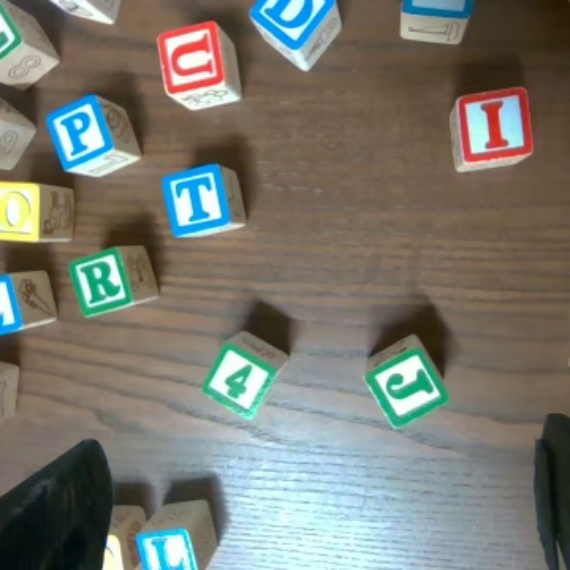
[request] I'm curious how wide the red-lettered cube at pixel (491, 116) is. Answer in inches.
[reply] The red-lettered cube at pixel (491, 116) measures 1.3 inches across.
